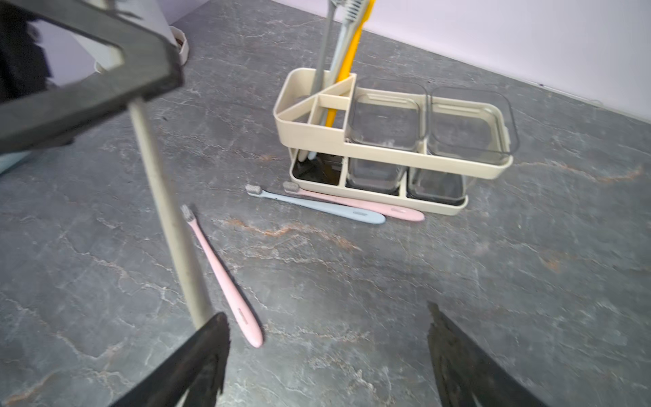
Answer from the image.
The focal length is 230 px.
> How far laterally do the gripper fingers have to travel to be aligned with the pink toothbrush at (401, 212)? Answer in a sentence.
The left/right displacement of the pink toothbrush at (401, 212) relative to the tool tip is 9.1 cm right.
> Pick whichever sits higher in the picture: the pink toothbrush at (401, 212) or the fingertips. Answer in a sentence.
The pink toothbrush at (401, 212) is higher in the picture.
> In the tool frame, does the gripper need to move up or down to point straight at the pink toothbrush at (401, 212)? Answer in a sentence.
For pointing at the pink toothbrush at (401, 212), the required vertical shift in the gripper frame is down.
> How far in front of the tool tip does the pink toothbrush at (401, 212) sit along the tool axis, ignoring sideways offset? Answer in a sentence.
The forward distance from the fingertips along the gripper's pointing direction to the pink toothbrush at (401, 212) is 18.8 cm.
